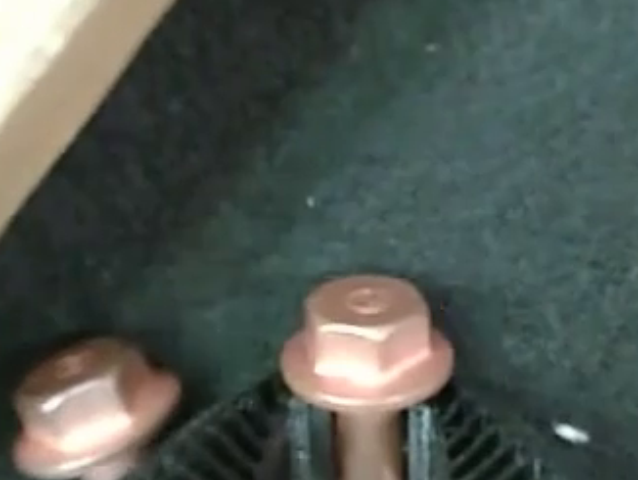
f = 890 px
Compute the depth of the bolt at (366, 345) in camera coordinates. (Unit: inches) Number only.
4.2
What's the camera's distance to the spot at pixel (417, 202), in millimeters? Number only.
122
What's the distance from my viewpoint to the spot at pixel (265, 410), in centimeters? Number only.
11.1
